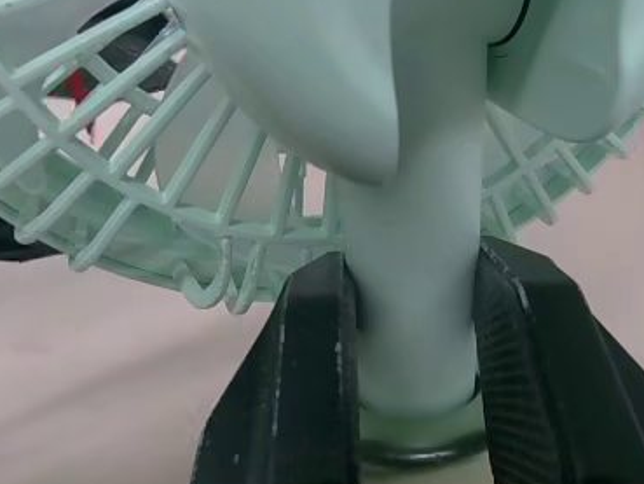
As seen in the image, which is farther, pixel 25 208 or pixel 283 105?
pixel 25 208

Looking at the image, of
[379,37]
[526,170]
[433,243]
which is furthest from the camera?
[526,170]

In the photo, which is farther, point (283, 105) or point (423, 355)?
point (423, 355)

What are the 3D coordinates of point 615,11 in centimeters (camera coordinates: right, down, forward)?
(2.6, -2.0, 5.8)

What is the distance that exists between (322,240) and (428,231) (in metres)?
0.02

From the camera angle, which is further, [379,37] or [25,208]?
[25,208]

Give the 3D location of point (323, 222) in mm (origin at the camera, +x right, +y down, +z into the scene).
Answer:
(0, -3, 96)

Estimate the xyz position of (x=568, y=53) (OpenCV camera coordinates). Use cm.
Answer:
(2.3, -1.8, 6.3)

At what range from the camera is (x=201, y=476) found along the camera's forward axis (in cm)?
6.4

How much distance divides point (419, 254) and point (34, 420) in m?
0.28

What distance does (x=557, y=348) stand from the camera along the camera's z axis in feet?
0.21

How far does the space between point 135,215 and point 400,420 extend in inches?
1.85

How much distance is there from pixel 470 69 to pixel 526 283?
24mm

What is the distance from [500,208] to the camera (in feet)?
0.35

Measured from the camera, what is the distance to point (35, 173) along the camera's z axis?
88mm

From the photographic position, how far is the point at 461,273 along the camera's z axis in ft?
0.28

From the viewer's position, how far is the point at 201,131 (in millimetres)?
92

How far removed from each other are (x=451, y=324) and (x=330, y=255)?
0.059 feet

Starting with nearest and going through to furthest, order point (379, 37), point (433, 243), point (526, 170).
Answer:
1. point (379, 37)
2. point (433, 243)
3. point (526, 170)

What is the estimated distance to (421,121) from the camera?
7.1 centimetres

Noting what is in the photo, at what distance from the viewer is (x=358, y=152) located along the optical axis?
0.06 m

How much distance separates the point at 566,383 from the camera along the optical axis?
6.3cm

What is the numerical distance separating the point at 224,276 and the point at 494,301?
41 mm
